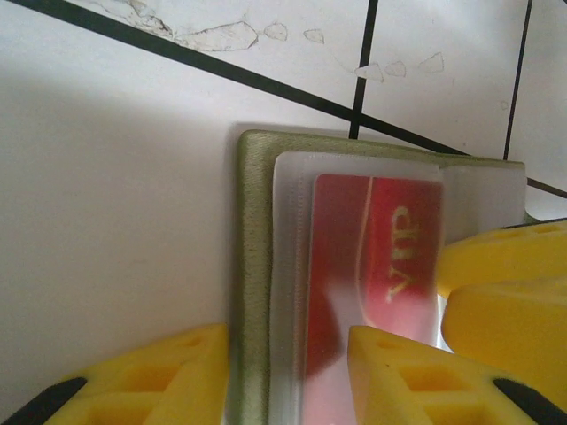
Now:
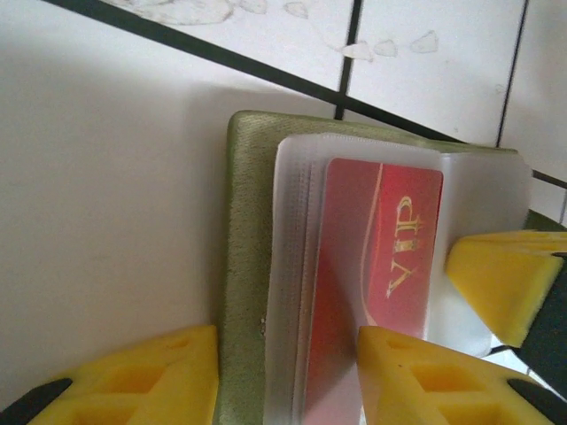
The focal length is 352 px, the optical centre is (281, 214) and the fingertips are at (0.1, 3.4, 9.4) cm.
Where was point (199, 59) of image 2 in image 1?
[228, 81]
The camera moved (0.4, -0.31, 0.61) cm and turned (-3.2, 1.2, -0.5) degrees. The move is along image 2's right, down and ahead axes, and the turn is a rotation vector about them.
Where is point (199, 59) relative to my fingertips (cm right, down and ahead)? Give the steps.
Match in image 1: (228, 81)
Lens distortion: small
Corrected for the turn = (228, 81) rotated by (3.2, -1.2, 0.5) degrees = (220, 57)
Shift in x = 220 - 199 = 21 px
Pixels from centre = 220 - 281 = -61 px
Depth = (focal length * move right - pixels from centre * move ahead) / shift = (352 * 0.4 - (-61) * 0.61) / 21 = (140.8 - (-37.21)) / 21 = 178.01 / 21 = 8.5 cm
Right of the camera = (x - centre x) * depth / focal length = (199 - 281) * 8.5 / 352 = -2.0 cm
Down from the camera = (y - centre y) * depth / focal length = (59 - 214) * 8.5 / 352 = -3.7 cm
From the fingertips = (right, down, depth) - fingertips = (-2.0, -3.7, 8.5) - (0.1, 3.4, 9.4) = (-2.1, -7.1, -0.9) cm
Between the fingers? no
